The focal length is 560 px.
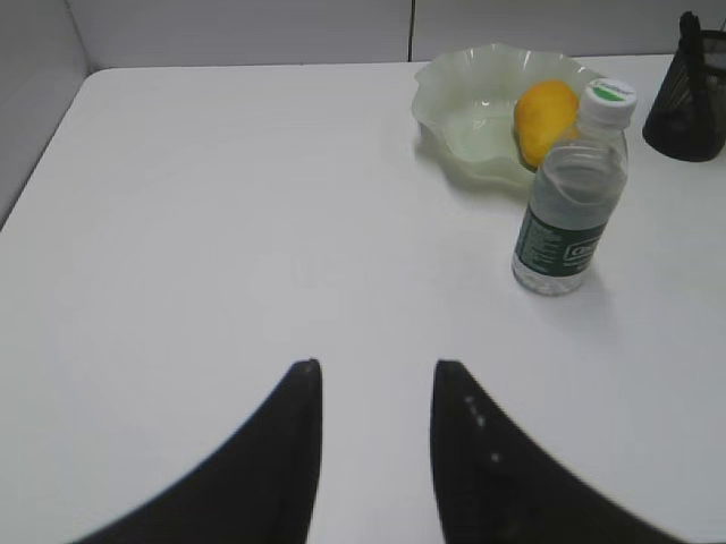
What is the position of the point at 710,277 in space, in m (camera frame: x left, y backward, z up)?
(-0.285, -0.462, -0.021)

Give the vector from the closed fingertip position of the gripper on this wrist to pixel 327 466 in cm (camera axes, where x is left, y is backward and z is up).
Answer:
(2.5, -23.3, -10.0)

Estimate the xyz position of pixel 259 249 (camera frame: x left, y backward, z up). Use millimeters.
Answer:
(90, -481, 1)

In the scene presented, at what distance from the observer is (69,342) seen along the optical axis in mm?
416

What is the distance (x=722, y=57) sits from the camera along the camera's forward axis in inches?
21.47

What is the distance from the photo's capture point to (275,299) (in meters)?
0.44

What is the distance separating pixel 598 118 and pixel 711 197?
0.26 metres

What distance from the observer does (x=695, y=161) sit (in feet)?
1.86

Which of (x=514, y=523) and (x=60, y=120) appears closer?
(x=514, y=523)

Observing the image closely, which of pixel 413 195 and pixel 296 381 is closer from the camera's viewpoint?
pixel 296 381

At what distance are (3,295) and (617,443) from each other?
0.47 metres

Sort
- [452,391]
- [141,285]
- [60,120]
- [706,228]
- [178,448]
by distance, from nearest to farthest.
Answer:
[452,391], [178,448], [141,285], [706,228], [60,120]

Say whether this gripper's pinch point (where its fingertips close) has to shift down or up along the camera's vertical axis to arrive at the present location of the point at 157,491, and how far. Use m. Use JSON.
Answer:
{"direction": "down", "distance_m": 0.111}

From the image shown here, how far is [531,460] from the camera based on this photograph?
3.14 inches

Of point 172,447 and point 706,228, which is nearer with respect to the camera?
point 172,447

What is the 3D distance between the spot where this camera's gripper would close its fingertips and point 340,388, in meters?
0.28

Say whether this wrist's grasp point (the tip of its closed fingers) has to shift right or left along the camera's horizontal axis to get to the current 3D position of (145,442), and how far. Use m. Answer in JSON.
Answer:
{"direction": "left", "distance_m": 0.143}

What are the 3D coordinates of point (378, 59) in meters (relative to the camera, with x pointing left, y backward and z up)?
(-0.019, -0.698, 0.240)

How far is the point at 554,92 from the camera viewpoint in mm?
553

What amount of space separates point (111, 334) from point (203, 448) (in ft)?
0.40

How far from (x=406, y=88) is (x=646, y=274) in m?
0.34

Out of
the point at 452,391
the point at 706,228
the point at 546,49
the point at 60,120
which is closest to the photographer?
the point at 452,391

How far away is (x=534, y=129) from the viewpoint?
53.3cm

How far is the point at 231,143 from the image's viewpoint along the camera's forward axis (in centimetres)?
58.5

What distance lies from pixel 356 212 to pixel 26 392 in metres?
0.29

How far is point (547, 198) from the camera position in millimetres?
388

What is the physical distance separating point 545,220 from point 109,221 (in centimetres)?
37.2
